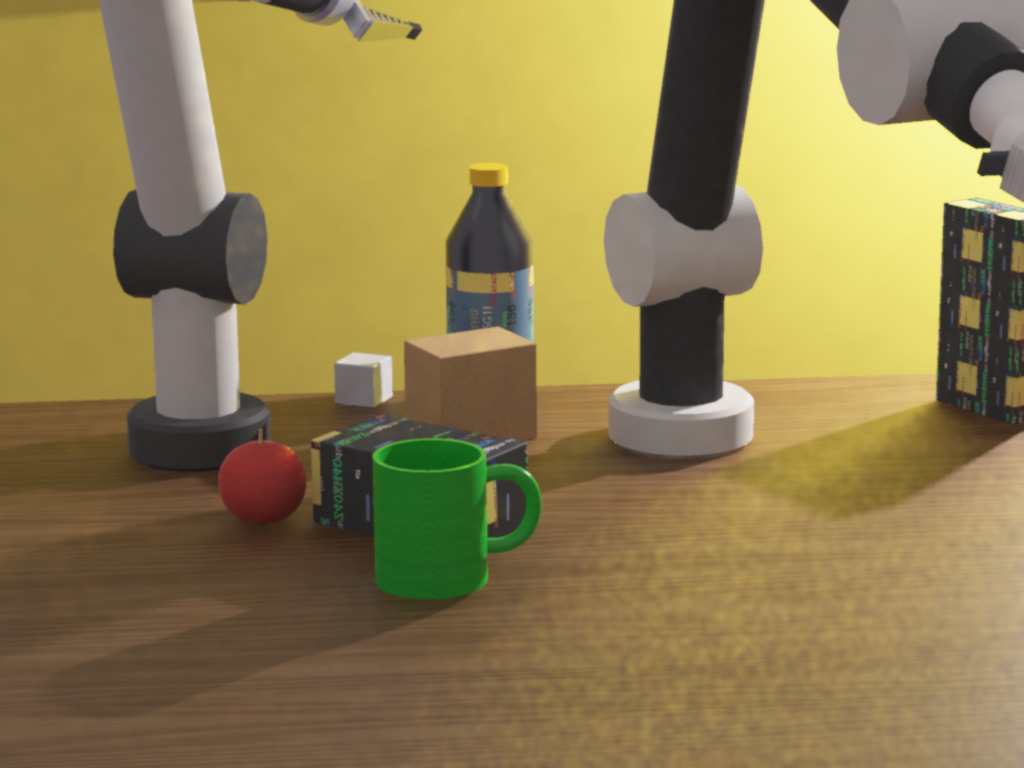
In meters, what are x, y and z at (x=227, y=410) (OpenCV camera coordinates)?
(-0.211, 0.020, 1.903)

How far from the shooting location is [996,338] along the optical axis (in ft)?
6.506

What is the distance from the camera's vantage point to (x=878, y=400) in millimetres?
2053

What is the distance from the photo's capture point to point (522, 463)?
1.745 metres

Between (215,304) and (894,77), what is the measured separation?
0.576m

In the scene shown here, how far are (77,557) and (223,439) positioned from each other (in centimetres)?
20.4

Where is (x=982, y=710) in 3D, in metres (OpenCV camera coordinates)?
(0.265, 0.184, 1.446)

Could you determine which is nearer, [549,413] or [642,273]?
[642,273]

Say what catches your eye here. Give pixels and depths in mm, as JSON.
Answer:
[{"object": "block", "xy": [363, 380], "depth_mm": 2038}, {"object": "box", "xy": [982, 309], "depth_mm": 1991}]

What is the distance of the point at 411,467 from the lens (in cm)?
167.1

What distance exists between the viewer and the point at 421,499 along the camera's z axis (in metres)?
1.607

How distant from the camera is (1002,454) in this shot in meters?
1.911

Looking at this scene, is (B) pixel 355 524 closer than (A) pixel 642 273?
Yes

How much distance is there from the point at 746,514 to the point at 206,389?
411 millimetres

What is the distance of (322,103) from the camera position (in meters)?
2.378

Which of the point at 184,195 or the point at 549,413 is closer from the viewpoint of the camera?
the point at 184,195

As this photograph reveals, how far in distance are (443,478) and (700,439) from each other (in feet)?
1.138

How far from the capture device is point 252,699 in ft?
4.822
